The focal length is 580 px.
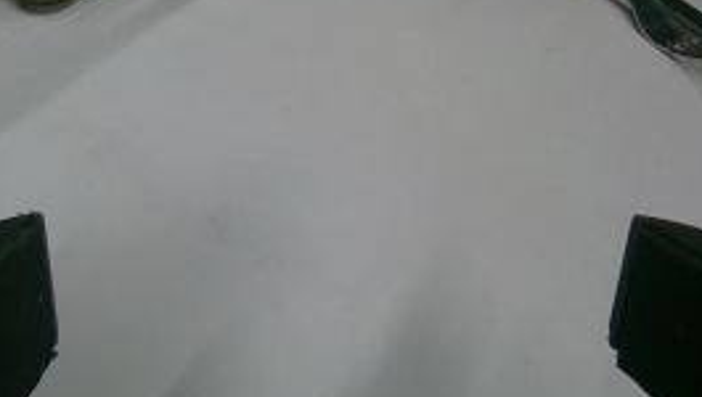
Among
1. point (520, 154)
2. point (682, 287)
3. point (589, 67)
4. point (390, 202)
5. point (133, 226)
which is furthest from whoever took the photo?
point (589, 67)

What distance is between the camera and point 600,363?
0.514ft

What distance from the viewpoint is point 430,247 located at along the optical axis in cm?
16.7

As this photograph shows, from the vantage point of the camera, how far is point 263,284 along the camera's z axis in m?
0.146

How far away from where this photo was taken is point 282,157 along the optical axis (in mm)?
175

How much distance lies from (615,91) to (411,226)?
12.0 cm

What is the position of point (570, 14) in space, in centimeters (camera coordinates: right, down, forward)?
(9.7, -8.2, 26.9)

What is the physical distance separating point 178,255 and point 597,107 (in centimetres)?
16.8

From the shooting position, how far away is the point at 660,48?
267 millimetres

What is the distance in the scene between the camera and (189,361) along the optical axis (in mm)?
129

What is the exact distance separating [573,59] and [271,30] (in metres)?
0.124

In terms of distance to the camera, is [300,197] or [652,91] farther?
[652,91]

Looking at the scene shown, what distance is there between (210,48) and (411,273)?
0.106 metres

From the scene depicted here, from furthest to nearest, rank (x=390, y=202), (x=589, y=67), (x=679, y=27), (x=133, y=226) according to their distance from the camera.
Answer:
(x=679, y=27), (x=589, y=67), (x=390, y=202), (x=133, y=226)

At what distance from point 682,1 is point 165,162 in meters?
0.247

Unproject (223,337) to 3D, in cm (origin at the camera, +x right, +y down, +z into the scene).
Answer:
(-3.0, 3.3, 13.5)

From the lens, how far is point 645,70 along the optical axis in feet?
0.829

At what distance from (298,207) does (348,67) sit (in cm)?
6.9

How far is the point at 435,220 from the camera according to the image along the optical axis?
0.569ft

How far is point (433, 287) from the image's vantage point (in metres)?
0.158

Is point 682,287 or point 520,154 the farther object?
point 520,154

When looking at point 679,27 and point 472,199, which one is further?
point 679,27

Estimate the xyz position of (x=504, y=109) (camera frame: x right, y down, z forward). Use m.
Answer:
(0.054, -0.032, 0.214)
